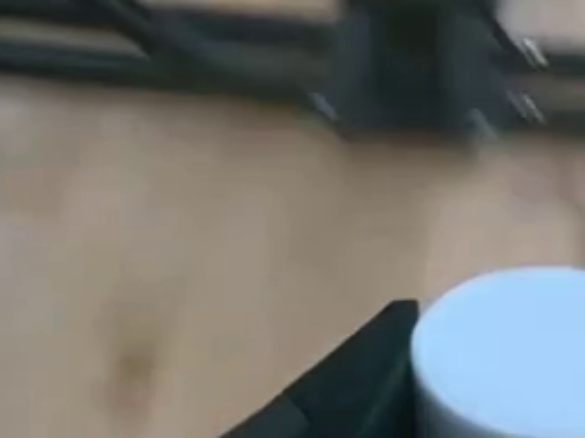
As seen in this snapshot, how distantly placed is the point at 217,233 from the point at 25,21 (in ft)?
0.78

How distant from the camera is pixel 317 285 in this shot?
1.497 feet

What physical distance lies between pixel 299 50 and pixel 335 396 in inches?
19.14

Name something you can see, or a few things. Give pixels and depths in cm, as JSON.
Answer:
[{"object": "white pill bottle", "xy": [552, 421], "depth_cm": 7.6}]

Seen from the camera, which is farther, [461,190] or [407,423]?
[461,190]

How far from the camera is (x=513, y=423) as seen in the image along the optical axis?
0.252ft

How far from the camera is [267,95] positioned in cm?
53.6

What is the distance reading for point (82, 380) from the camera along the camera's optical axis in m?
0.44

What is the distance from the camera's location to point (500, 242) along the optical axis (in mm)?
455

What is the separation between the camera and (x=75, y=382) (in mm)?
443

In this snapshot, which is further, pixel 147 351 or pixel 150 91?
pixel 150 91

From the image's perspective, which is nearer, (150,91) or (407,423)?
(407,423)

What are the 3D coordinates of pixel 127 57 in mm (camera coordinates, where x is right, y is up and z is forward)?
(-112, 115, 562)

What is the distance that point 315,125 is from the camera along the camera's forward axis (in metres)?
0.53

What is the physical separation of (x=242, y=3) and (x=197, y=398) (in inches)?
12.46

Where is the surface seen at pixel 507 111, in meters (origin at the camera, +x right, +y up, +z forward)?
(0.150, 0.076, 0.495)

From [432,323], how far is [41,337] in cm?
40.6

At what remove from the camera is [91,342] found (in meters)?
0.46
